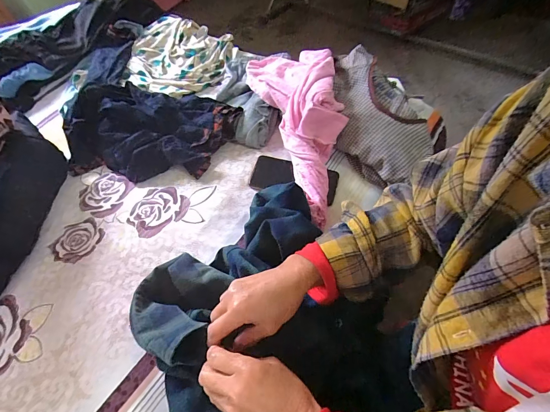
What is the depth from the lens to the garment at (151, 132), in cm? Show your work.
Edges: (63, 116), (232, 139)
Physical size across the view ≈ 37.2 cm
Apparent size = sqrt((232 - 63)^2 + (139 - 116)^2) = 171 px
Focal length ≈ 320 px
Distance = focal length * physical size / apparent size = 320 * 37.2 / 171 = 69.6 cm
